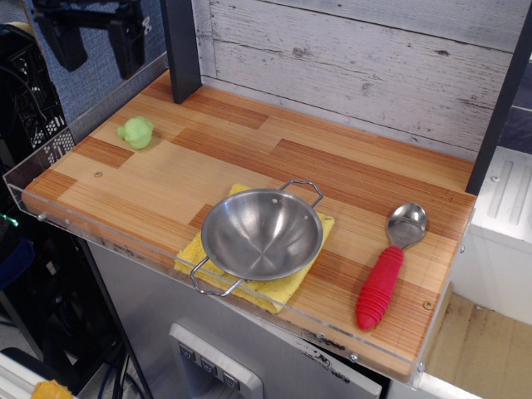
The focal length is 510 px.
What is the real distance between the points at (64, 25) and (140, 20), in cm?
7.1
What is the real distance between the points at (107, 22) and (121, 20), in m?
0.020
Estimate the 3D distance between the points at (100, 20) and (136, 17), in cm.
3.3
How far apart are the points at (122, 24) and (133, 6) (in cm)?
1.5
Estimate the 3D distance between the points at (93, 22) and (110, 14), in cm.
1.5
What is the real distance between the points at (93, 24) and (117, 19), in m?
0.030
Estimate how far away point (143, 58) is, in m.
0.410
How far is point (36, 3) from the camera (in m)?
0.397
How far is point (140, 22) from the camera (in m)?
0.370
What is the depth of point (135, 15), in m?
0.370
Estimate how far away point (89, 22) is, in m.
0.387
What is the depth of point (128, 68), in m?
0.393
